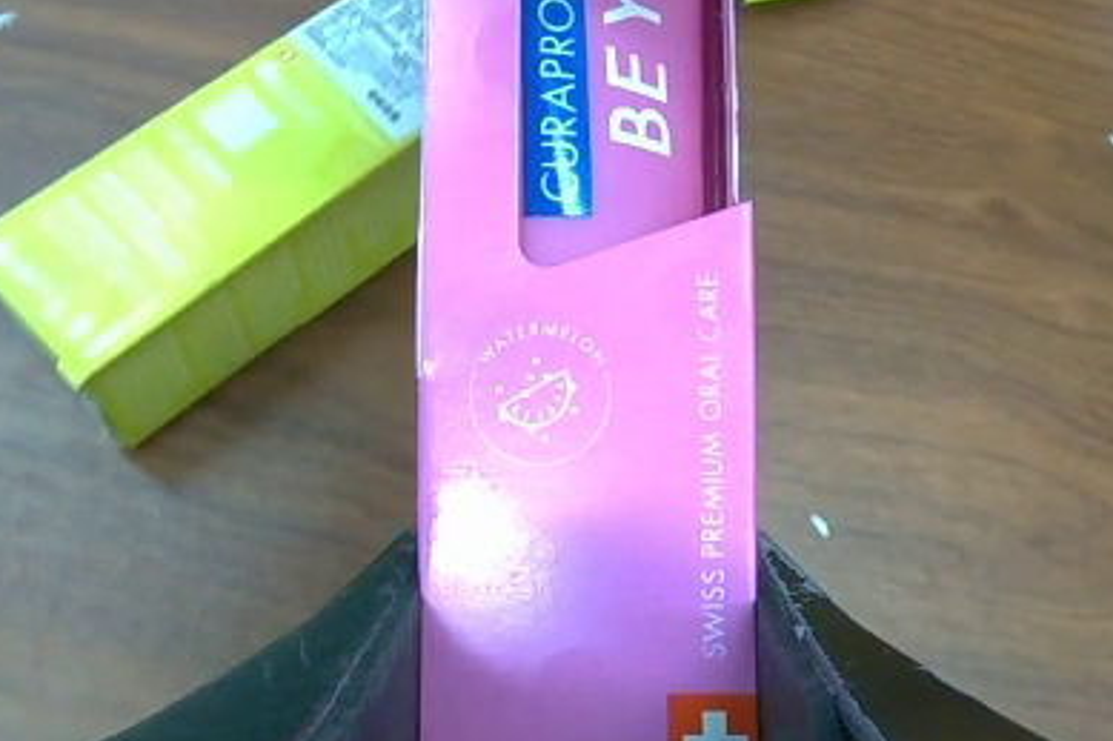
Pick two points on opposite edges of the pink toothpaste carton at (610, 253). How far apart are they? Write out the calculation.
Actual size: about 3.7 cm
Edge pixels: (423, 255), (752, 253)
Size in the image = sqrt((752 - 423)^2 + (255 - 253)^2) = 329 px
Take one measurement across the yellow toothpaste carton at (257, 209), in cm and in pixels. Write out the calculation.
Actual size: about 4.8 cm
Edge pixels: (186, 102), (323, 310)
Size in the image = sqrt((323 - 186)^2 + (310 - 102)^2) = 249 px
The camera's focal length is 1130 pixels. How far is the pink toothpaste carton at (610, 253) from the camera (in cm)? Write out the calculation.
Distance = focal length * actual size / size in the image = 1130 * 3.7 / 329 = 12.7 cm
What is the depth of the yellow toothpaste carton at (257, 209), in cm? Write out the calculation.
Distance = focal length * actual size / size in the image = 1130 * 4.8 / 249 = 21.8 cm
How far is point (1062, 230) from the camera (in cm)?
28.3
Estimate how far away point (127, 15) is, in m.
0.25
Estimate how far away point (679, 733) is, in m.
0.12
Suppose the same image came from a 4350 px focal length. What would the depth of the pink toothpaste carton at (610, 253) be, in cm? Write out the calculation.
Distance = focal length * actual size / size in the image = 4350 * 3.7 / 329 = 48.9 cm
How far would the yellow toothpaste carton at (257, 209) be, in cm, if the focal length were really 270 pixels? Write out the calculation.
Distance = focal length * actual size / size in the image = 270 * 4.8 / 249 = 5.2 cm
